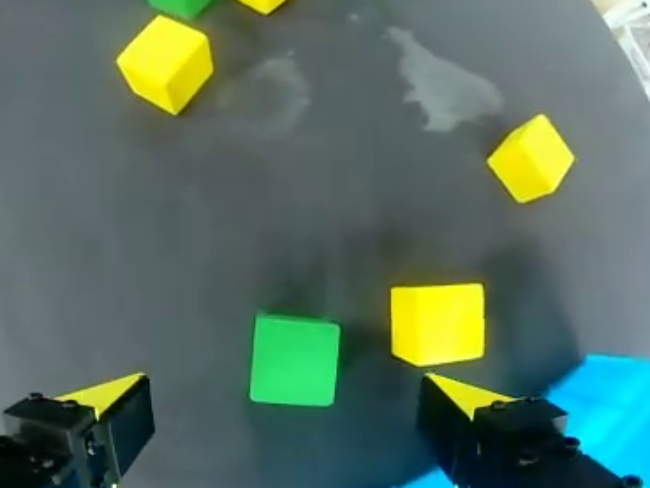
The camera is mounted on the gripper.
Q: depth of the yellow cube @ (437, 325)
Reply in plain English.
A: The camera is 13.0 cm from the yellow cube @ (437, 325).
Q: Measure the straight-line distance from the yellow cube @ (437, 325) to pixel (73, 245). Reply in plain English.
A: I'd say 16.0 cm.
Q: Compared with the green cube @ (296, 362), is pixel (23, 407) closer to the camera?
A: Yes
